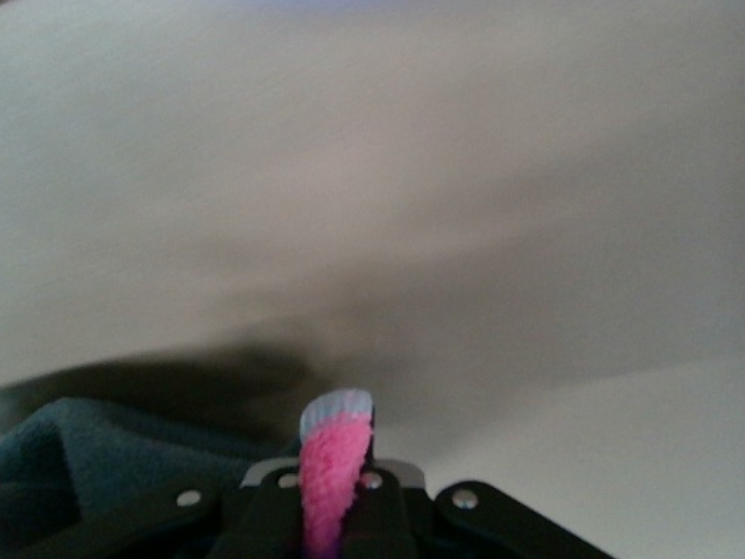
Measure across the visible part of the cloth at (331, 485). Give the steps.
Real size ≈ 1.2 cm
Endpoints: (299, 485), (358, 485)
Size in pixels = 358 - 299 = 59 px
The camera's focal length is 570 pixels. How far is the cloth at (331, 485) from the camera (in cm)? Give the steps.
Depth = focal length * real size / size in pixels = 570 * 1.2 / 59 = 11.6 cm
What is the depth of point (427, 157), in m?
0.135
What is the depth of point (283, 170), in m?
0.138
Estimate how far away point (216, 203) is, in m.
0.142
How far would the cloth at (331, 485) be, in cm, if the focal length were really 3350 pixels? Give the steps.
Depth = focal length * real size / size in pixels = 3350 * 1.2 / 59 = 68.1 cm
